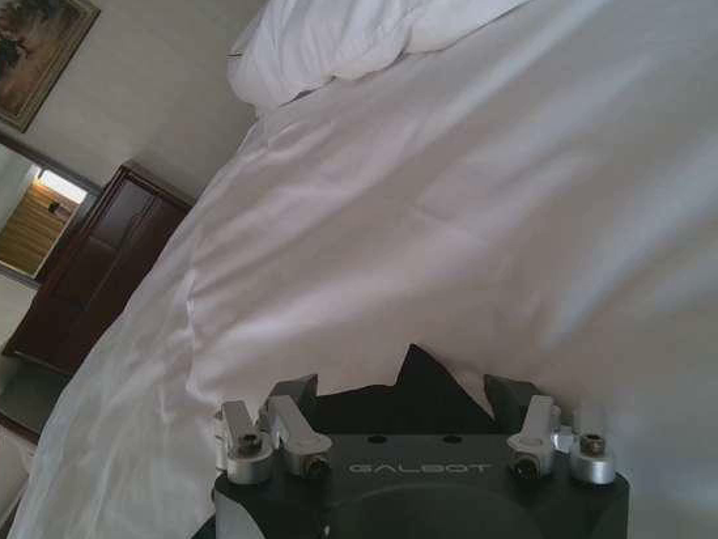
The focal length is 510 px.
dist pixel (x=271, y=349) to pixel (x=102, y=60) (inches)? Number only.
122.2

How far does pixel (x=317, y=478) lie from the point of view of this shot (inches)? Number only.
4.6

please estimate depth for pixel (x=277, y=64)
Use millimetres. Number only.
830

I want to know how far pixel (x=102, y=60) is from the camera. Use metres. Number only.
2.910

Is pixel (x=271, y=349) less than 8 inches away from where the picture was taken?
No

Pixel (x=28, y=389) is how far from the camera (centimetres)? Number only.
273.2

